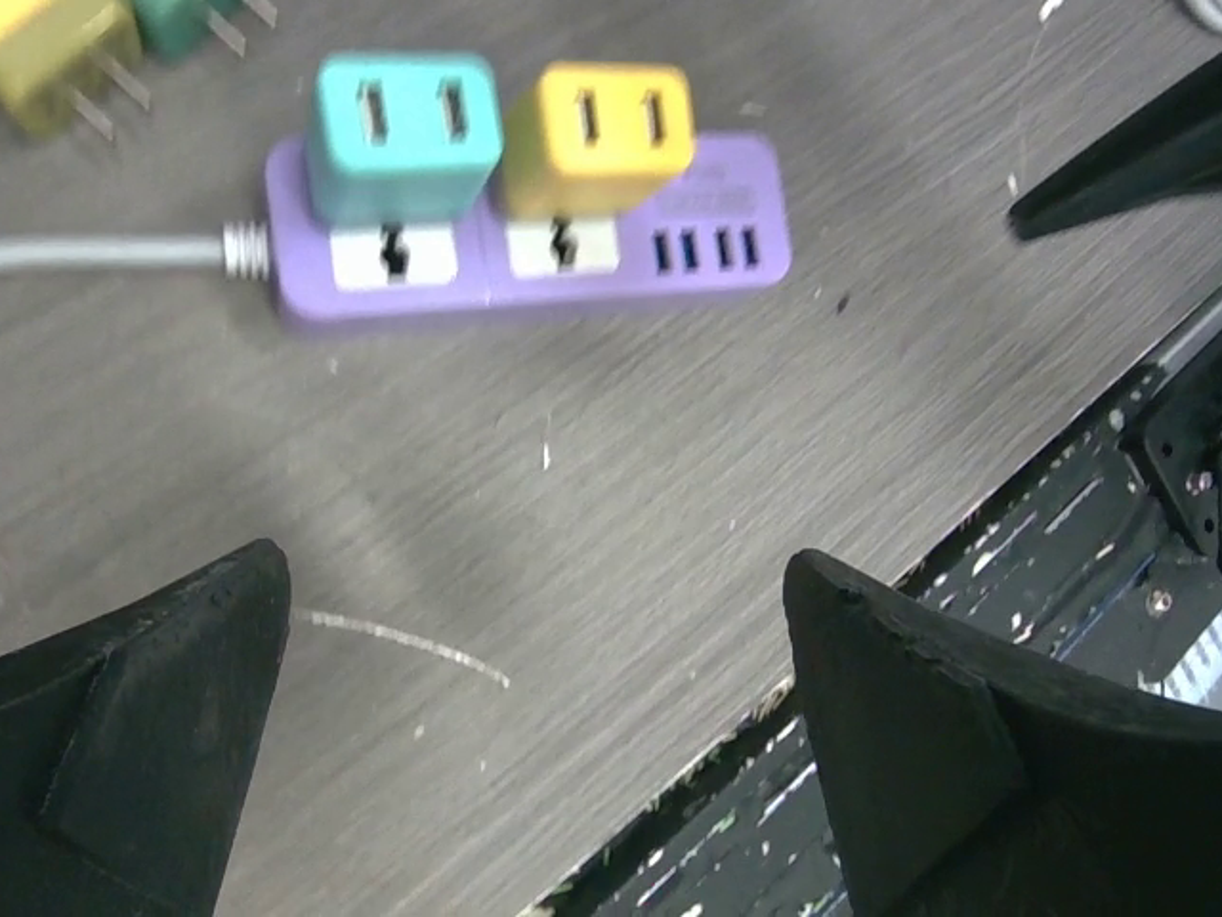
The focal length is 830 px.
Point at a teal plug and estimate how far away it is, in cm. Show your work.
Pixel: (403, 138)
Edge pixels: (308, 140), (503, 140)
Size in pixels = 503 - 308 = 195 px
True size ≈ 4.3 cm
Depth = focal length × true size / size in pixels = 830 × 4.3 / 195 = 18.3 cm
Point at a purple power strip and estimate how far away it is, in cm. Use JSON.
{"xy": [701, 243], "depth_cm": 25.4}
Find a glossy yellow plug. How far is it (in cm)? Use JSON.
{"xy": [600, 123], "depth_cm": 19.4}
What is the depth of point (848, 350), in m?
0.306
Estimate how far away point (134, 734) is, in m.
0.093
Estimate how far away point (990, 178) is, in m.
0.332
